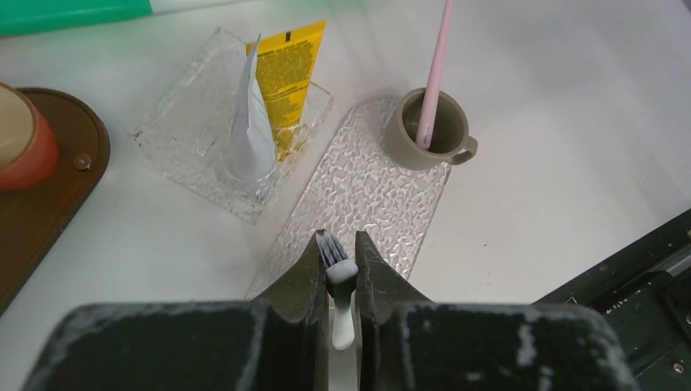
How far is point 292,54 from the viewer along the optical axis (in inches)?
7.59

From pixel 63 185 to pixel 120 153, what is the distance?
0.049m

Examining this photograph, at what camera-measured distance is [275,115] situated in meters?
0.233

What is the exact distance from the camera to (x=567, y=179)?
387 mm

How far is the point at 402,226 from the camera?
12.84 inches

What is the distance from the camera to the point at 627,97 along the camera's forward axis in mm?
448

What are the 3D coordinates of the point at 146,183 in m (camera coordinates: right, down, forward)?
(-0.165, -0.011, 0.286)

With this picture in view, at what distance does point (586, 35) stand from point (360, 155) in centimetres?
37.6

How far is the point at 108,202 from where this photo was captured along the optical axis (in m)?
0.275

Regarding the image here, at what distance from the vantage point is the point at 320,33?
7.56 inches

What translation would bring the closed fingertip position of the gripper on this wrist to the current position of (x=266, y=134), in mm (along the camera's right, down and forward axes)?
(-44, -52, 46)

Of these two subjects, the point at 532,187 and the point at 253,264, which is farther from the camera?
the point at 532,187

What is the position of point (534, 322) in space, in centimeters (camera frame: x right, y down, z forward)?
(1.8, 1.2, 3.3)

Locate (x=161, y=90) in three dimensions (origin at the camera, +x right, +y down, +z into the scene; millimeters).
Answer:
(-166, -96, 312)

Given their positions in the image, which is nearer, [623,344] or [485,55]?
[623,344]

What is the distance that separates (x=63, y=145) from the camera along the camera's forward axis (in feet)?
0.847

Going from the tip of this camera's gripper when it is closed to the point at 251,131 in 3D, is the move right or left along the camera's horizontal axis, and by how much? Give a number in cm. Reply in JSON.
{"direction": "left", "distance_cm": 4.7}

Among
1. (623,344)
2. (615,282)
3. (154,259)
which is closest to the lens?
(154,259)

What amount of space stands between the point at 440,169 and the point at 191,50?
0.267m

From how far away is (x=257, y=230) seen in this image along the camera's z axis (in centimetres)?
29.6

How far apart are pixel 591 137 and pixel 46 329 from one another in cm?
55.5

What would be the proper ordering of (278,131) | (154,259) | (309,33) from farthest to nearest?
(154,259), (278,131), (309,33)

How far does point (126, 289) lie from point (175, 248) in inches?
1.73

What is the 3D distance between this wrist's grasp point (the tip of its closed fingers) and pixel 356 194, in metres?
0.177

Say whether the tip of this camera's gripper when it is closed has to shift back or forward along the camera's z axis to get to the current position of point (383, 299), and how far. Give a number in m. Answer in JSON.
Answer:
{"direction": "back", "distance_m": 0.072}

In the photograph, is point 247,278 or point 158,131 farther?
point 247,278

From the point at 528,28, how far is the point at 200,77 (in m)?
0.410
